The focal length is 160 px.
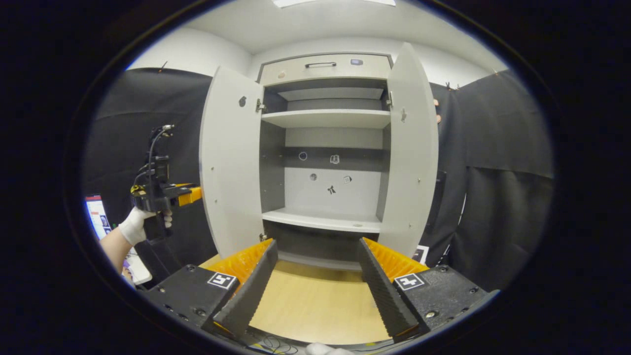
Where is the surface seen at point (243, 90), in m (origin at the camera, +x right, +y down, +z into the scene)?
(-0.229, -0.320, 0.375)

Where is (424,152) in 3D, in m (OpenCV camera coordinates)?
(0.181, -0.056, 0.217)

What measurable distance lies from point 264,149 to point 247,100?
246mm

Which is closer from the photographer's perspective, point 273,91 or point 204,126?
point 204,126

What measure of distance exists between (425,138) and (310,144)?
0.66 meters

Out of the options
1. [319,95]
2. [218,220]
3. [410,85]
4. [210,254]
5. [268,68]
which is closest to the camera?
[410,85]

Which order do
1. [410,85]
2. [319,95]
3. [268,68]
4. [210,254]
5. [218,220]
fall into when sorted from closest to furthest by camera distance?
[410,85] → [218,220] → [268,68] → [319,95] → [210,254]

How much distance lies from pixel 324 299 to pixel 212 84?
94.9cm

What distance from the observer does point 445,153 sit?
2.664ft

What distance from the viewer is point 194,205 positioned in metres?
0.87

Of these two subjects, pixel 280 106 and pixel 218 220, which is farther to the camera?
pixel 280 106

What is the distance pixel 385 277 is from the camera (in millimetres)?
75

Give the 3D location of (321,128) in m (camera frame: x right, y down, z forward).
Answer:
(0.023, -0.311, 0.787)

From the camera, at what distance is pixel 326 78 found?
1.476 ft

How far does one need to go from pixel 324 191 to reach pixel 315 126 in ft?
1.29

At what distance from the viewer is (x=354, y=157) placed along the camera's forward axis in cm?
78.3

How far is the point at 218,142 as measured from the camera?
0.33 metres

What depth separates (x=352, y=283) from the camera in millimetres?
624

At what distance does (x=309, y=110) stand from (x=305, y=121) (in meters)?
0.14

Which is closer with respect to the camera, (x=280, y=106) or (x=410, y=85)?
(x=410, y=85)

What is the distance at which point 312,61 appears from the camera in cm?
43.5

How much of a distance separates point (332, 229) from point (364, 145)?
487 mm

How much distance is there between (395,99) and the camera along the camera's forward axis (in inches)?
14.22
